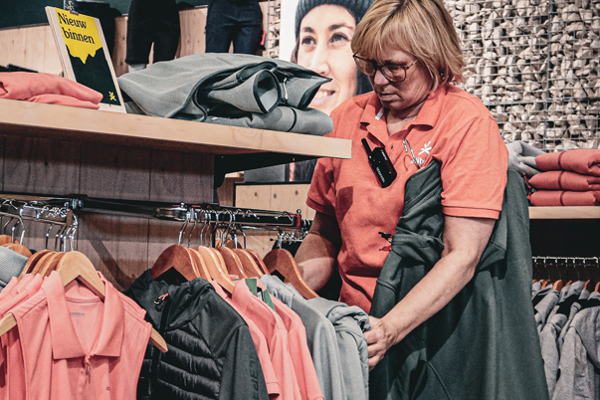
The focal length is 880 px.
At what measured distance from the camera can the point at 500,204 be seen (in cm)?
230

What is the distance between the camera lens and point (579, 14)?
16.3 feet

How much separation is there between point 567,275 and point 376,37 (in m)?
2.83

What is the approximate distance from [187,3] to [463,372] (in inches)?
175

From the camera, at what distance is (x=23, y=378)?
69.5 inches

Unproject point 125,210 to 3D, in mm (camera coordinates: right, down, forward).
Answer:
(-458, 28, 2292)

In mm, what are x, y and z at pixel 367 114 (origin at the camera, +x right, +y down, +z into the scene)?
(196, -247, 2557)

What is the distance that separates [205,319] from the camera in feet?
6.41

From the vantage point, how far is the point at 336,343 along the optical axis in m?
2.10

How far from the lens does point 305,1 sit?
5.70 metres

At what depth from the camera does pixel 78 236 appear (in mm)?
2613

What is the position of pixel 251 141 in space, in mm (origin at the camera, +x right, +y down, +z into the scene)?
(-122, -145, 2182)

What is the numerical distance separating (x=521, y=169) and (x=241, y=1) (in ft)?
7.29

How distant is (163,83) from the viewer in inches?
83.8

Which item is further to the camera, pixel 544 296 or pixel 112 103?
pixel 544 296

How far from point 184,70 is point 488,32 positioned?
337 centimetres

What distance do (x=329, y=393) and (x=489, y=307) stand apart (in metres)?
0.52

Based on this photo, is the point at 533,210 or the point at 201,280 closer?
the point at 201,280

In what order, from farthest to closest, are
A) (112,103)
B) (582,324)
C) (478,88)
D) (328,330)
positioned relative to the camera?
(478,88) → (582,324) → (112,103) → (328,330)

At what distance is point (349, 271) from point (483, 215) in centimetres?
44

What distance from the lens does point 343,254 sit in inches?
99.8

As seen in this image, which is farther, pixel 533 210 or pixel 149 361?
pixel 533 210

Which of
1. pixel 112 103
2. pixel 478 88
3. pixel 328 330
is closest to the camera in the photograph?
pixel 328 330
